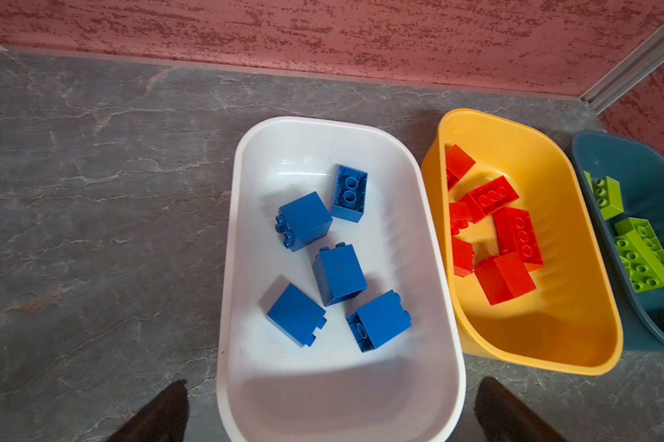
Would a gripper nudging the red bricks straight to the image's closest side edge push it right or left?
right
Is the gripper's left side, from the camera's view, the side facing the red bricks?
no
